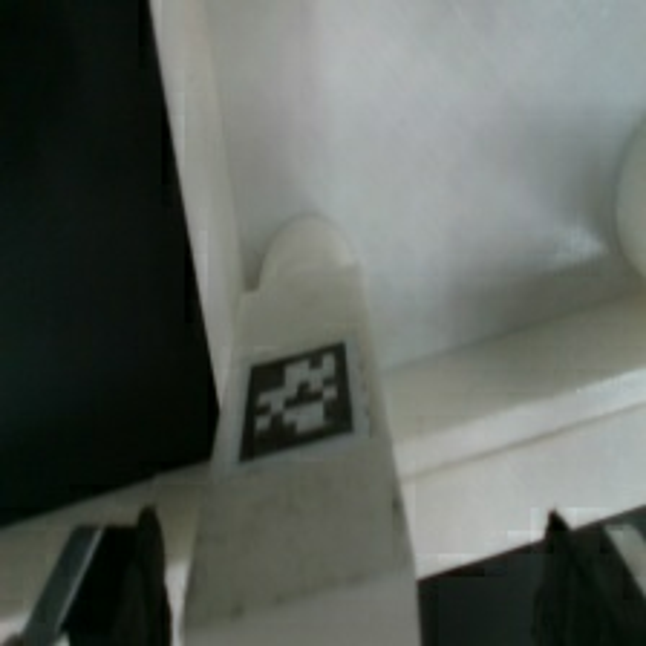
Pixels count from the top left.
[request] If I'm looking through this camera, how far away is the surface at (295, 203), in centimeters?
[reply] Approximately 14.0 cm
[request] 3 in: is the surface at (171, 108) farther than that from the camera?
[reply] Yep
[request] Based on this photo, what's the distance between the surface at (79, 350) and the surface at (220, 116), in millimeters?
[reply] Approximately 66 mm
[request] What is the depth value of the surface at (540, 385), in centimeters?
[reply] Approximately 13.3 cm
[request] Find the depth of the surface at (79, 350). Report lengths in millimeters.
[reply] Approximately 150 mm
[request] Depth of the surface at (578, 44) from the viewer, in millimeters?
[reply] Approximately 134 mm
